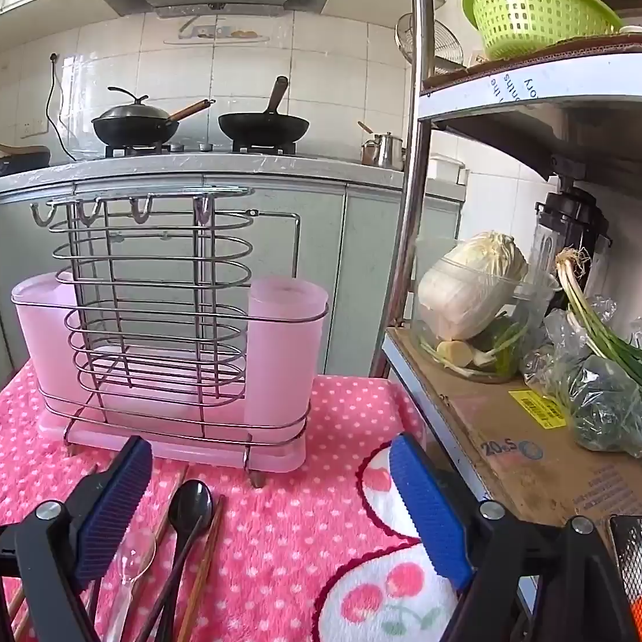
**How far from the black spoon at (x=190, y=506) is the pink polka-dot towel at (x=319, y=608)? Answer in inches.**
Roughly 5.1 inches.

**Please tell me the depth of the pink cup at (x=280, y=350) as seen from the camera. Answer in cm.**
Roughly 25.2 centimetres.

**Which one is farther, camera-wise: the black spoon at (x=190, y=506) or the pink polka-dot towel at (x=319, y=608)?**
The black spoon.

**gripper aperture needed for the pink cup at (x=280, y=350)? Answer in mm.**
Roughly 52 millimetres.

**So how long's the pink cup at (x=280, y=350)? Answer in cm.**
Roughly 13.5 centimetres.

